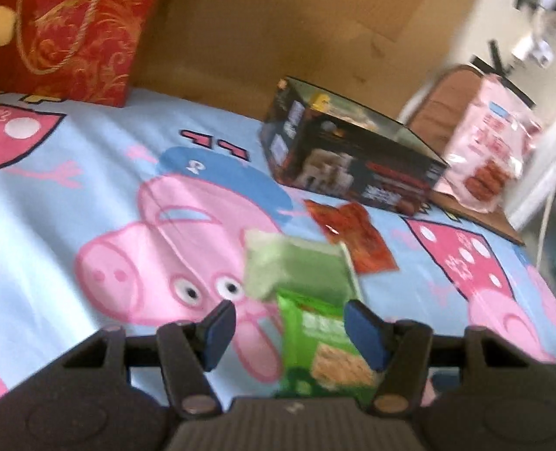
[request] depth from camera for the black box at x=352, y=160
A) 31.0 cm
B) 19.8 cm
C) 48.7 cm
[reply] A
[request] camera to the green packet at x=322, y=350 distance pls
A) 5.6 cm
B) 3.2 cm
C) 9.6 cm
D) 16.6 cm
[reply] D
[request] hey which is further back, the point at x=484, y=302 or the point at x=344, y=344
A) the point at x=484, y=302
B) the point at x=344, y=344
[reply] A
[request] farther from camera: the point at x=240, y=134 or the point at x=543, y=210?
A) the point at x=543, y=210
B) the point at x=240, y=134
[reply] A
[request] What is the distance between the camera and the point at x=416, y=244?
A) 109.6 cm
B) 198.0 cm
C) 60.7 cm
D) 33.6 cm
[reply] D
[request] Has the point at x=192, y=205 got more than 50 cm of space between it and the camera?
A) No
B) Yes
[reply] A
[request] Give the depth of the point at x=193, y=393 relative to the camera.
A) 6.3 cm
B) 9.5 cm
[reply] A
